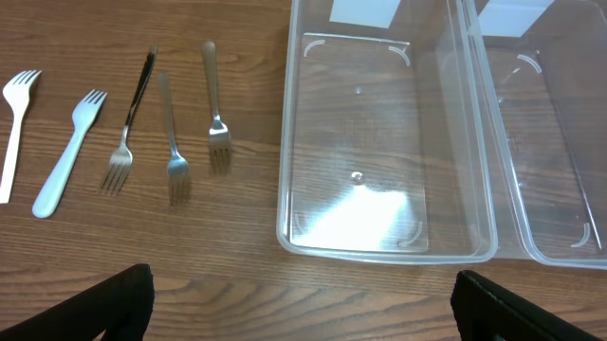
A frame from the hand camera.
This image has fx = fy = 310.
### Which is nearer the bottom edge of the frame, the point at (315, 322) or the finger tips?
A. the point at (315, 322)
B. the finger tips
A.

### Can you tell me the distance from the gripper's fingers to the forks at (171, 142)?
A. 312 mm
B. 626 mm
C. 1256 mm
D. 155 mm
A.

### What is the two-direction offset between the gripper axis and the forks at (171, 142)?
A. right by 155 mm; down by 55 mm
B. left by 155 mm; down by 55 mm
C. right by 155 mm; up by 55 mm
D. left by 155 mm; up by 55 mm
B.

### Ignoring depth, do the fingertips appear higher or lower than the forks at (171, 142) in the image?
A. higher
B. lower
B.

